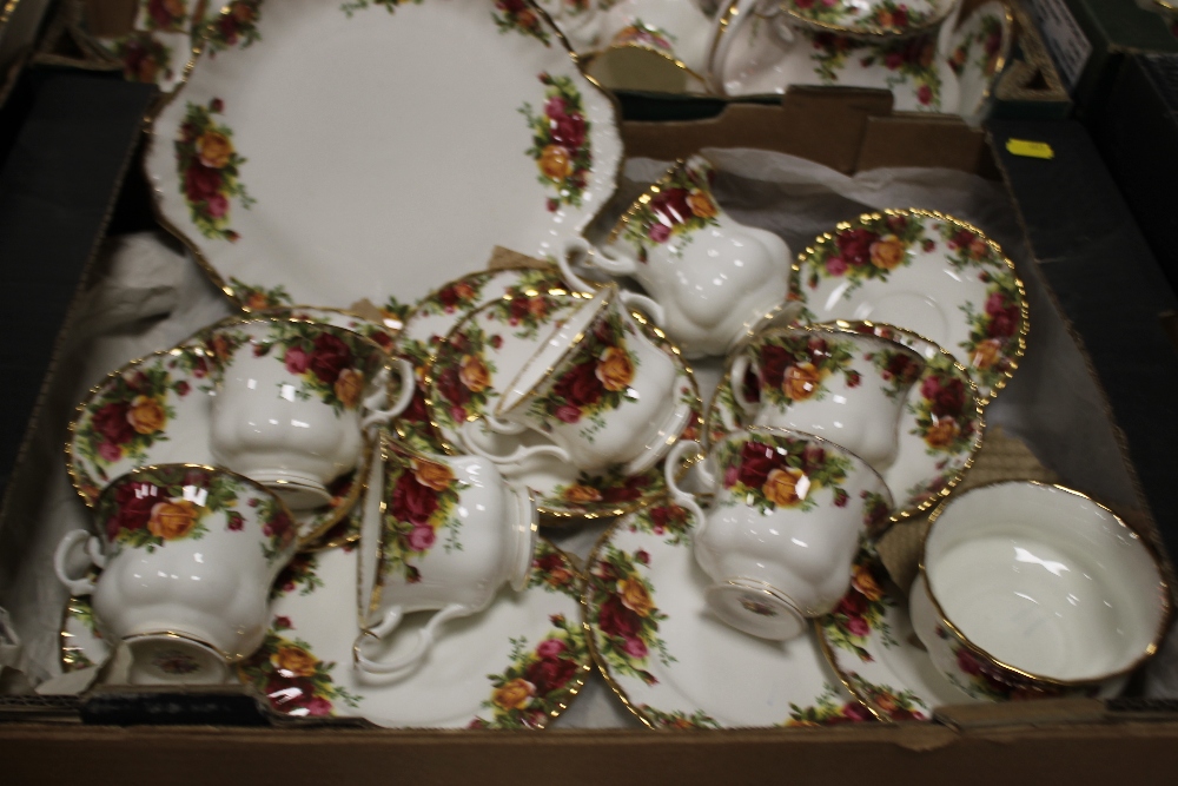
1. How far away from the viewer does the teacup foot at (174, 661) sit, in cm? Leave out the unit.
64.3
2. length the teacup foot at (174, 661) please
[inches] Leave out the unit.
1.8
